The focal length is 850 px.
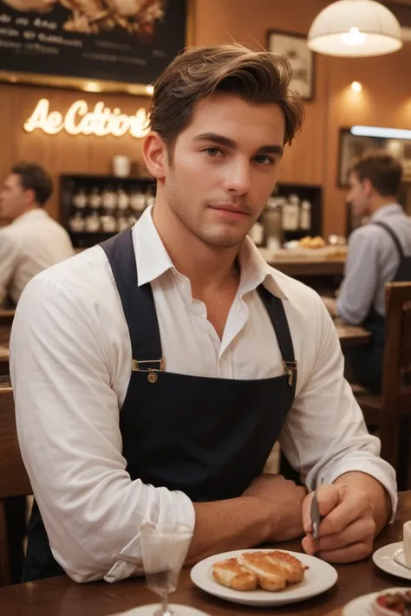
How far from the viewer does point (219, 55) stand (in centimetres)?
166

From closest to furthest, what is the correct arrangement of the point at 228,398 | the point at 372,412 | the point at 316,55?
the point at 228,398, the point at 372,412, the point at 316,55

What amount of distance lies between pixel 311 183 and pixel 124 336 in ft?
26.7

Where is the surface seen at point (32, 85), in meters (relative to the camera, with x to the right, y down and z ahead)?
(-1.49, -1.92, 7.36)

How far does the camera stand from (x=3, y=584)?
1.52 m

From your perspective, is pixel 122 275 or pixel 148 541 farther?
pixel 122 275

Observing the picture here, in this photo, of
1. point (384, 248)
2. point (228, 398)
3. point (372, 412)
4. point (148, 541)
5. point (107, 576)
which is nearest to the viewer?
point (148, 541)

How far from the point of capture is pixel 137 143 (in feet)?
26.6

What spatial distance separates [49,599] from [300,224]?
7942mm

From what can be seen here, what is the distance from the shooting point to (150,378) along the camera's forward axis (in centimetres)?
154

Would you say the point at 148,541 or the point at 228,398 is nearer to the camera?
the point at 148,541

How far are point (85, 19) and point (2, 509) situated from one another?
671 centimetres

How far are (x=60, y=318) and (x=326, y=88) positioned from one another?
8473 mm

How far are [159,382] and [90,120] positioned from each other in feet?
21.5

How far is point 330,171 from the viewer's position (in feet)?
31.3

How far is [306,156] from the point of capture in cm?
934

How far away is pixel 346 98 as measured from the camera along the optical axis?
378 inches

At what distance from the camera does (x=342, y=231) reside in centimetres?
953

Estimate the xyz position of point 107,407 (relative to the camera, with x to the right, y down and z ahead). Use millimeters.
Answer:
(-170, 173, 1476)

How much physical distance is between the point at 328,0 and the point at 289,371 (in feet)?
27.4

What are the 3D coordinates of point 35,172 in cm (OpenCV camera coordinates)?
(-122, -98, 616)

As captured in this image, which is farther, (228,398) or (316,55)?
(316,55)

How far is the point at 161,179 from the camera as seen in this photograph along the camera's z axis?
1.74m
